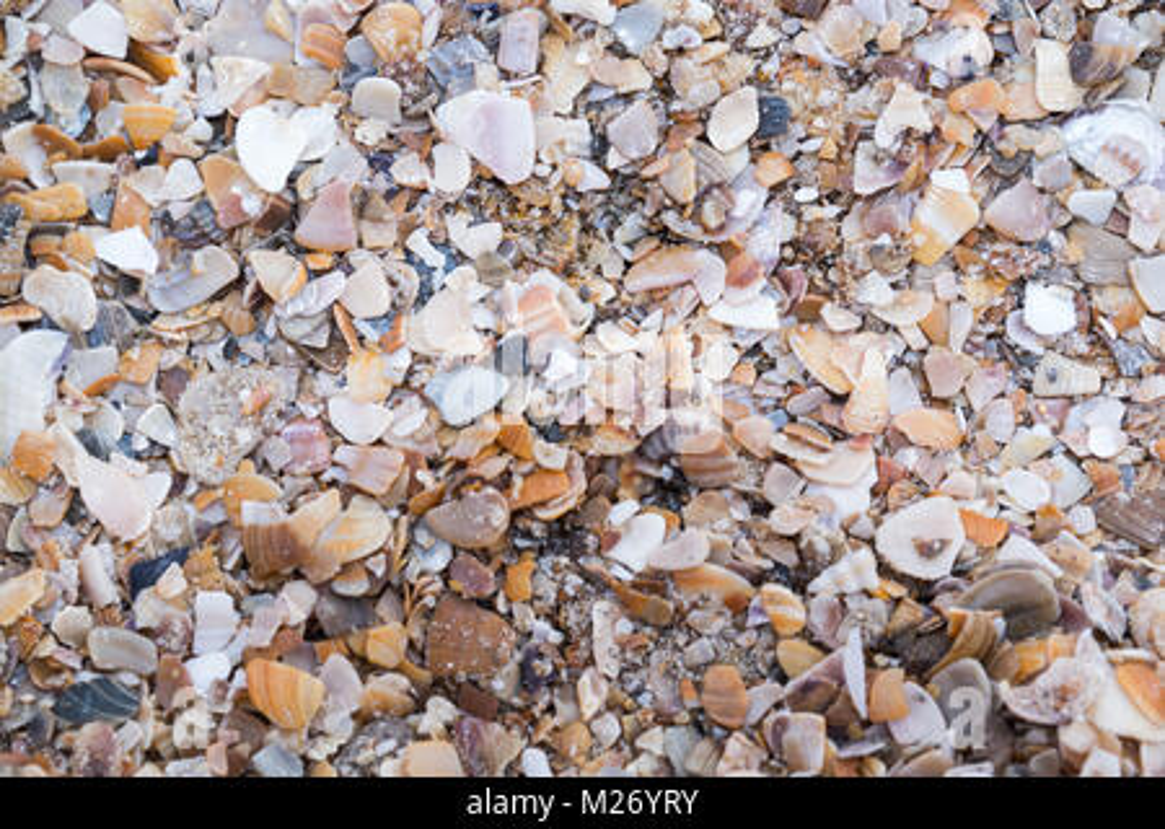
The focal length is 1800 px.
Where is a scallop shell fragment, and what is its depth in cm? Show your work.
Location: (922, 537)
Edges: (884, 558), (959, 519)
Size in pixels = √((959 − 884)² + (558 − 519)²) = 85 px
True size ≈ 1.8 cm
Distance from the camera = focal length × true size / size in pixels = 1800 × 1.8 / 85 = 38.1 cm
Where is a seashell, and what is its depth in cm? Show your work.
Location: (1054, 692)
Edges: (1008, 708), (1104, 680)
Size in pixels = √((1104 − 1008)² + (708 − 680)²) = 100 px
True size ≈ 2.0 cm
Distance from the camera = focal length × true size / size in pixels = 1800 × 2.0 / 100 = 36.0 cm
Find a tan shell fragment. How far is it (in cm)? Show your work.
Location: (467, 641)
Edges: (428, 630), (511, 648)
Size in pixels = √((511 − 428)² + (648 − 630)²) = 85 px
True size ≈ 1.8 cm
Distance from the camera = focal length × true size / size in pixels = 1800 × 1.8 / 85 = 38.1 cm
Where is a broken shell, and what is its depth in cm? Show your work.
Location: (1016, 599)
Edges: (966, 589), (1057, 610)
Size in pixels = √((1057 − 966)² + (610 − 589)²) = 93 px
True size ≈ 2.0 cm
Distance from the camera = focal length × true size / size in pixels = 1800 × 2.0 / 93 = 38.7 cm
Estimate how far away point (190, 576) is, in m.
0.384
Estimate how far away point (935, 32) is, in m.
0.420
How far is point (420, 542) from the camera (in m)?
0.387
